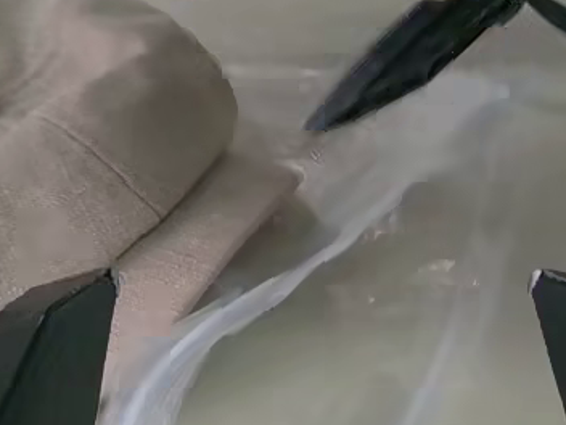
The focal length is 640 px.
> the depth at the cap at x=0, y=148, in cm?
The cap at x=0, y=148 sits about 20.2 cm away.
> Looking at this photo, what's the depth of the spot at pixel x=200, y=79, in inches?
I'd say 9.0 in.
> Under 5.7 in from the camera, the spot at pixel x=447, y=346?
No
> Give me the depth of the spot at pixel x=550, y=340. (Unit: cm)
Approximately 9.8 cm.
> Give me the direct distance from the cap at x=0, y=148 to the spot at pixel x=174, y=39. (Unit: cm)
I get 7.1 cm.
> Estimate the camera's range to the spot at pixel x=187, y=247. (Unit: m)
Maybe 0.207 m.
